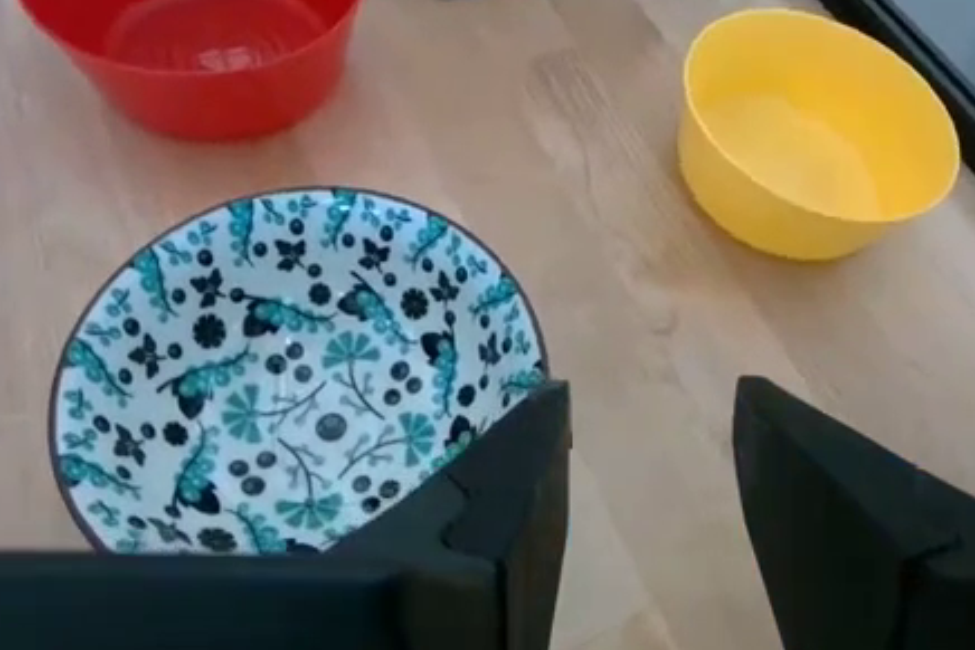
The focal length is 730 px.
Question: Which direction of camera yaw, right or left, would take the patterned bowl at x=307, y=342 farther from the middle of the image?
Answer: Right.

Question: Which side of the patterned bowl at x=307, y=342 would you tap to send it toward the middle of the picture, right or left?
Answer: Left.

